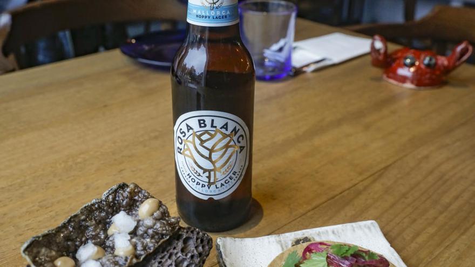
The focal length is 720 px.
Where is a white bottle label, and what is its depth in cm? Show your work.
Location: (211, 152)
Edges: (208, 110), (215, 199)
Size in pixels = sqrt((215 - 208)**2 + (199 - 110)**2) = 89 px
True size ~ 7.5 cm
Depth = focal length * true size / size in pixels = 720 * 7.5 / 89 = 60.7 cm
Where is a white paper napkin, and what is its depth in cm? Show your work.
Location: (328, 49)
Edges: (292, 55), (370, 43)
Size in pixels = sqrt((370 - 292)**2 + (55 - 43)**2) = 79 px
True size ~ 12.1 cm
Depth = focal length * true size / size in pixels = 720 * 12.1 / 79 = 110.3 cm
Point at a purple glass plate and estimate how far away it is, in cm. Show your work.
Location: (155, 48)
Edges: (122, 52), (182, 42)
Size in pixels = sqrt((182 - 122)**2 + (52 - 42)**2) = 61 px
True size ~ 8.9 cm
Depth = focal length * true size / size in pixels = 720 * 8.9 / 61 = 105.0 cm
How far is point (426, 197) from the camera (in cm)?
70.0
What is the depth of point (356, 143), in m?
0.80
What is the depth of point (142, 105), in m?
0.88
